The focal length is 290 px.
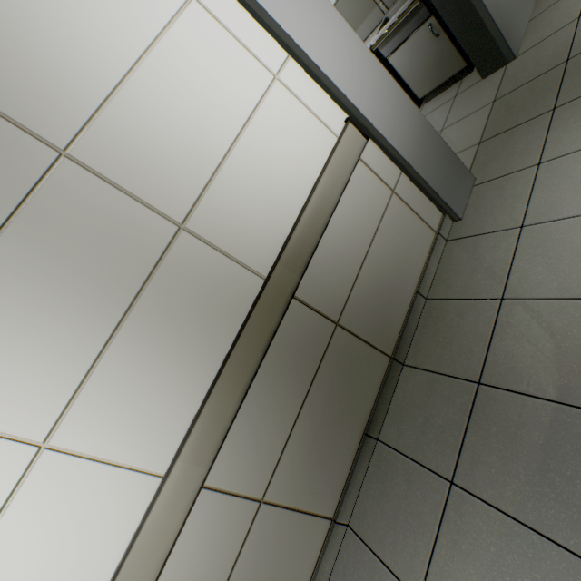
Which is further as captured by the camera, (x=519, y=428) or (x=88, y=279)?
(x=519, y=428)

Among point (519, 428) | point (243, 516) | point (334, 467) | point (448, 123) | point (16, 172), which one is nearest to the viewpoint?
point (16, 172)

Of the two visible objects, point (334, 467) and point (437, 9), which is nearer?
point (334, 467)

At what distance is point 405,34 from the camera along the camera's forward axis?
3.03 metres

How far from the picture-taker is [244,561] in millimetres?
1428

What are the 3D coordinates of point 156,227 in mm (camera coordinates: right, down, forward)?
(-593, -280, 1287)

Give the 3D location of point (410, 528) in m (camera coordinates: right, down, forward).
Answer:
(0.59, 1.18, 1.43)

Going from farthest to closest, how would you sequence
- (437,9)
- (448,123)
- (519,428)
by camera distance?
(448,123), (437,9), (519,428)

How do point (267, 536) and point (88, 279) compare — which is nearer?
point (88, 279)

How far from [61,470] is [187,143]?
4.76ft

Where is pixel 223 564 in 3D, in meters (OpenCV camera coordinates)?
(-0.32, 1.30, 1.38)

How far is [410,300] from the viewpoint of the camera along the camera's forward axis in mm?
2025

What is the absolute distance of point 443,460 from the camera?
147 cm

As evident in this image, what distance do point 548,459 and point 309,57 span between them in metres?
2.21

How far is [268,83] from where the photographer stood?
1562 mm

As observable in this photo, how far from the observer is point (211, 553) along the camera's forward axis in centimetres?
136

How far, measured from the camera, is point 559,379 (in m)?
1.27

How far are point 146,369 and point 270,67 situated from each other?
166 centimetres

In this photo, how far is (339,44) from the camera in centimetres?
169

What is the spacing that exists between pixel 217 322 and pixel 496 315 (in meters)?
1.52

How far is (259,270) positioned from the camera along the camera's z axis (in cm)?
151

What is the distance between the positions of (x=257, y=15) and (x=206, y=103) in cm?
58

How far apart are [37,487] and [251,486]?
0.87 meters
